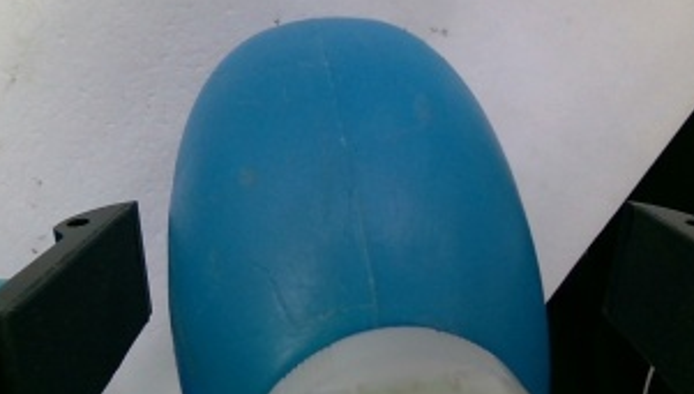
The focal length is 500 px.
[request] Can you tell how far pixel (266, 134) is from the camera?
Options: 6 centimetres | 3 centimetres
[reply] 6 centimetres
[request] Say which is nearer to the lens: pixel (340, 210) or pixel (681, 330).
Options: pixel (681, 330) | pixel (340, 210)
[reply] pixel (340, 210)
[request] whether pixel (312, 342) is farther from the viewer than pixel (118, 10)
Options: Yes | No
[reply] No
